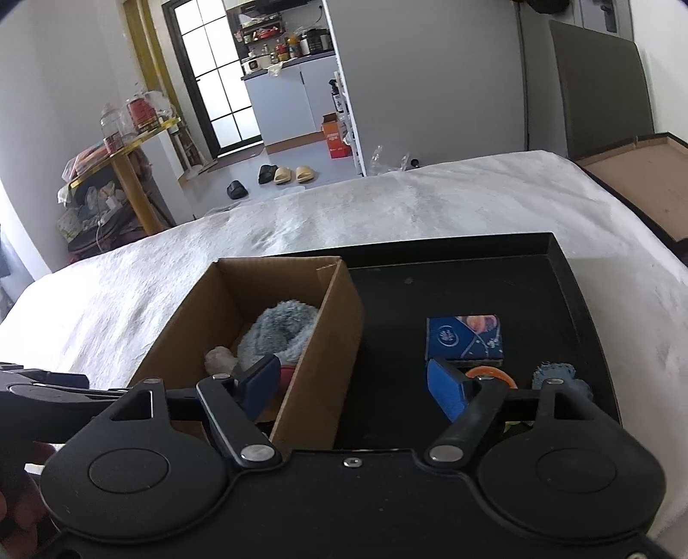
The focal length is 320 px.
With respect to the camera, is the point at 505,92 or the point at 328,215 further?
the point at 505,92

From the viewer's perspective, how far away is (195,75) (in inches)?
86.35

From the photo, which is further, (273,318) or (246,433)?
(273,318)

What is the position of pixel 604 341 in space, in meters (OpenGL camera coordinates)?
(0.239, -0.055, -0.233)

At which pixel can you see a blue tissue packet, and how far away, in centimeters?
(464,337), 26.0 centimeters

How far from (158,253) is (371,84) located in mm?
1112

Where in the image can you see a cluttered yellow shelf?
[125, 172]

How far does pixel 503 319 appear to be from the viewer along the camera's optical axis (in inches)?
11.28

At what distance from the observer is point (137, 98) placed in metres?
0.723

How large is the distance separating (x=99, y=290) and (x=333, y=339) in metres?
0.632

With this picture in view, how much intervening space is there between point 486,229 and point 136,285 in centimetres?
61.8

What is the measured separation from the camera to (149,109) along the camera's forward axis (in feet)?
2.530

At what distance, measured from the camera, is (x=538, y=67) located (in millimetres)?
994

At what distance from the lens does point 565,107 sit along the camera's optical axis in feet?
1.693

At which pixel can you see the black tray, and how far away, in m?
(571, 310), 0.266 m

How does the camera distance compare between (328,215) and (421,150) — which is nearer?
(328,215)

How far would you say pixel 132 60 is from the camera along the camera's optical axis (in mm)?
1090

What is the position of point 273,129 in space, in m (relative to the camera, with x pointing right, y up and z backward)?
(-0.636, 1.222, -2.281)

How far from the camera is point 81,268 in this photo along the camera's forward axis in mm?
667

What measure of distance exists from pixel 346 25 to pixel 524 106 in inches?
35.97

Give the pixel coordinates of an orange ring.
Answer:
(490, 372)
